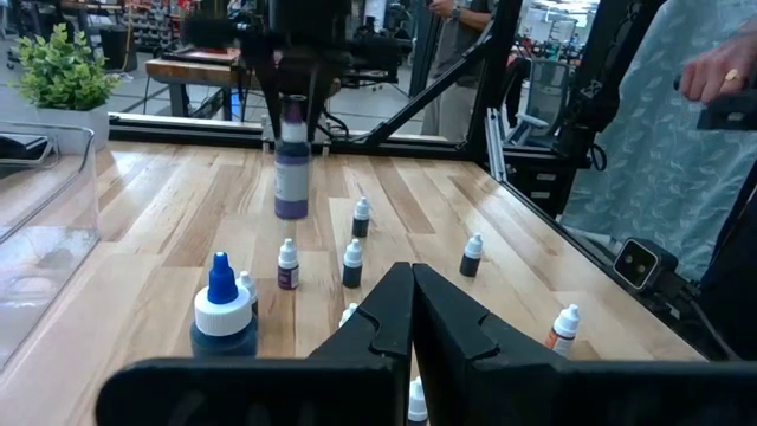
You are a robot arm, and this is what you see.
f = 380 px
Q: Asked to hand over the right-hand one of the two as seen in the picture, which would you give, the blue-tipped bottle seen at (225,330) or the small bottle seen at (474,247)?
A: The small bottle.
Q: Which side of the frame, right or left, would you cut away to lose the small bottle seen at (474,247) while keeping the blue-tipped bottle seen at (225,330)?
A: Right.
